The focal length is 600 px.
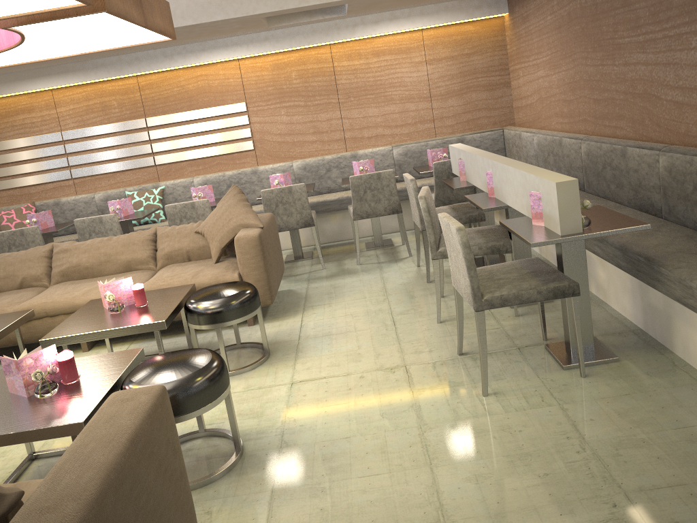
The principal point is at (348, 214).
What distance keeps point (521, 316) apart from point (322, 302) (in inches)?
56.2

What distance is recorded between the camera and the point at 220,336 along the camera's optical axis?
324cm

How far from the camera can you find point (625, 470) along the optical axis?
6.63 feet

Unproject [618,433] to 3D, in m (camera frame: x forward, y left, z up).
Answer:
(2.23, -1.00, -0.81)

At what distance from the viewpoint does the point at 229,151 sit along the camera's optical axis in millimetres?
6403

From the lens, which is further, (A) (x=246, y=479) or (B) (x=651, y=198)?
(B) (x=651, y=198)

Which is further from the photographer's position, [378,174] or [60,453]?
[378,174]

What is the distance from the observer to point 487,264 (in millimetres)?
4345

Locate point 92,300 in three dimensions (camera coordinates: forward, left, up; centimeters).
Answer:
(370, 157, -53)

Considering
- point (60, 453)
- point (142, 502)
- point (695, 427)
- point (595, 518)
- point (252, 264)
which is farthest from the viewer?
point (252, 264)

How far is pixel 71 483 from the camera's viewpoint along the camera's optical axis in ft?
4.33

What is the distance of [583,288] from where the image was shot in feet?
9.14

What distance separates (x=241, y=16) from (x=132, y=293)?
258cm

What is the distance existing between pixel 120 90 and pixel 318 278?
3.13m

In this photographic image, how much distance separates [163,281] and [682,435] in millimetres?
3049

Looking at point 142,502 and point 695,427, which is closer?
point 142,502

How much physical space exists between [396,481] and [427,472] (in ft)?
0.39

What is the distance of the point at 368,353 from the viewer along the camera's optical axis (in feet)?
10.8

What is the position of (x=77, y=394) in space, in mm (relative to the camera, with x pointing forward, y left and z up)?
(2327, 1046, -698)

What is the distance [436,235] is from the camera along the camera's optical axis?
354cm

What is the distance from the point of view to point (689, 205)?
301 centimetres

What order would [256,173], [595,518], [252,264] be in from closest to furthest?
1. [595,518]
2. [252,264]
3. [256,173]

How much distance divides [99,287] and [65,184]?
3453 mm
